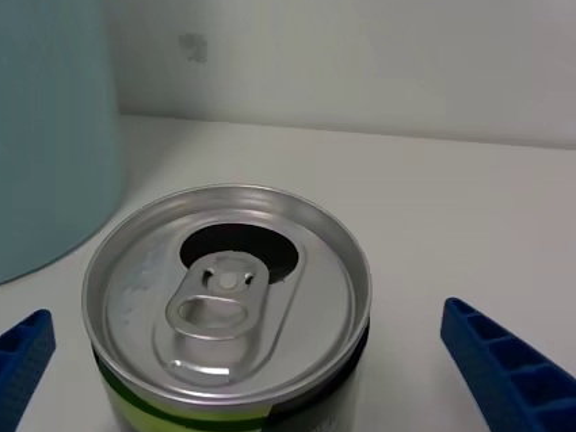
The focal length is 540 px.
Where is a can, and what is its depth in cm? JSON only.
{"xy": [229, 359], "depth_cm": 8.5}
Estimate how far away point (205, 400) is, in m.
0.079
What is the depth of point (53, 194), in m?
0.226
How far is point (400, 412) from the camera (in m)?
0.181
